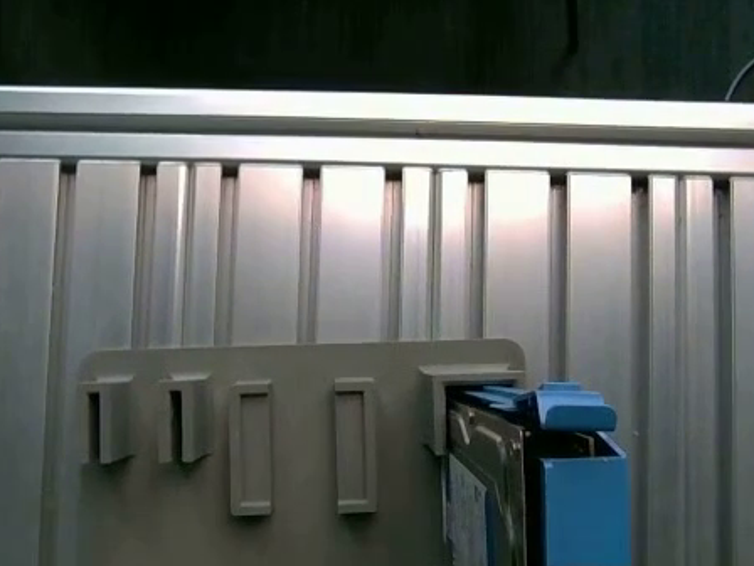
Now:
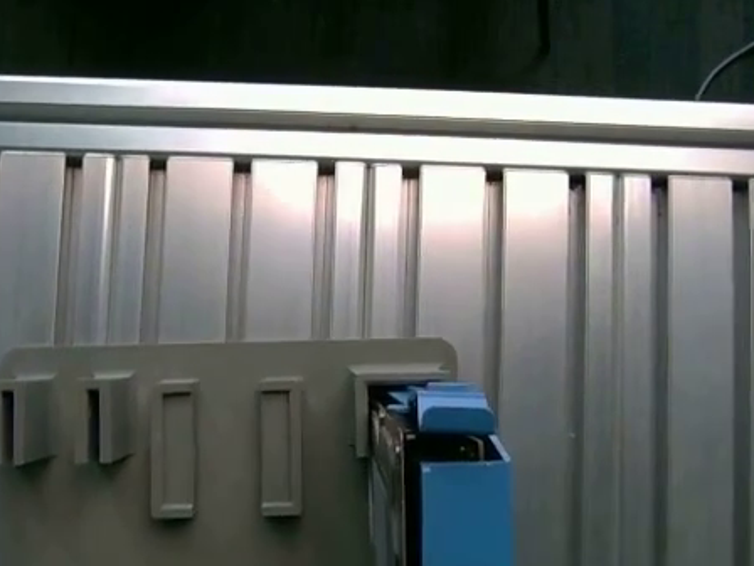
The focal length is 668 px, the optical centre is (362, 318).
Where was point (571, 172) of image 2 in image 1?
[634, 175]
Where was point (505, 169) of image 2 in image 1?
[569, 172]
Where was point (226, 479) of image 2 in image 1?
[301, 477]
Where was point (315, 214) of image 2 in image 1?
[383, 219]
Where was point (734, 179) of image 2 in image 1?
out of view
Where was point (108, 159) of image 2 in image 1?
[181, 166]
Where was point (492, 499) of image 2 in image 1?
[609, 494]
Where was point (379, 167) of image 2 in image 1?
[445, 172]
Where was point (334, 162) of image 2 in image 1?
[400, 168]
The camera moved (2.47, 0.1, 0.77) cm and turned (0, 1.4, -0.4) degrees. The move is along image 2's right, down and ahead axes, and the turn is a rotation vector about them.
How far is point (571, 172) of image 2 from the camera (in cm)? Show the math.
Match in image 1: (634, 175)
Lens distortion: small
With the camera's turn undone = (634, 175) rotated by (0, -1.4, 0.4) degrees = (616, 178)
Shift in x = 616 - 571 = 45 px
Pixels from centre = 616 - 362 = 254 px
Depth = (focal length * move right - pixels from centre * move ahead) / shift = (668 * 2.47 - 254 * 0.77) / 45 = (1649.96 - 195.58) / 45 = 1454.38 / 45 = 32.3 cm
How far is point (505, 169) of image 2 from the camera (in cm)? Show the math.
Match in image 1: (569, 172)
Lens distortion: small
With the camera's turn undone = (569, 172) rotated by (0, -1.4, 0.4) degrees = (552, 174)
Shift in x = 552 - 505 = 47 px
Pixels from centre = 552 - 362 = 190 px
Depth = (focal length * move right - pixels from centre * move ahead) / shift = (668 * 2.47 - 190 * 0.77) / 47 = (1649.96 - 146.3) / 47 = 1503.66 / 47 = 32.0 cm
